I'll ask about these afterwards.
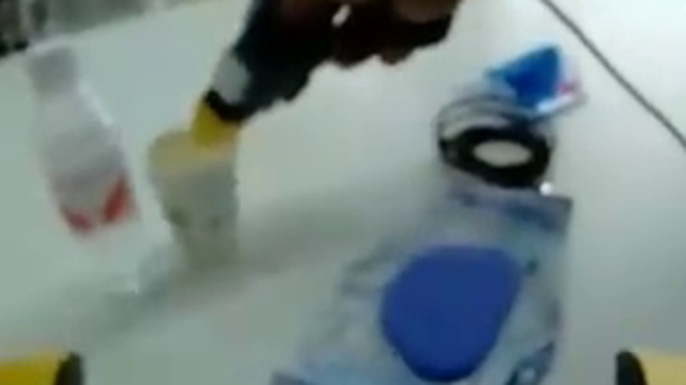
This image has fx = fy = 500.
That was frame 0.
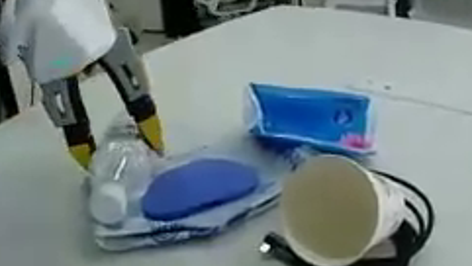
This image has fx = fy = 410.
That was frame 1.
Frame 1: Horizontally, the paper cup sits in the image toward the right.
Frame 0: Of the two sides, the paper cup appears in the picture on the left.
